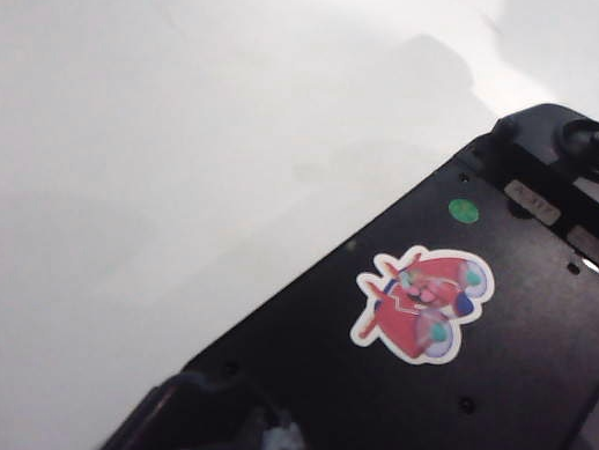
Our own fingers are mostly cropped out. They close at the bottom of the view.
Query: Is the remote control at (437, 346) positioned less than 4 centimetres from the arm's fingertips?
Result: No.
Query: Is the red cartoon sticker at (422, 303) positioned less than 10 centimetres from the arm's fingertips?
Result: Yes.
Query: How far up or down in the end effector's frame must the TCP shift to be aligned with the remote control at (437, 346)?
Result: 2.2 centimetres down.
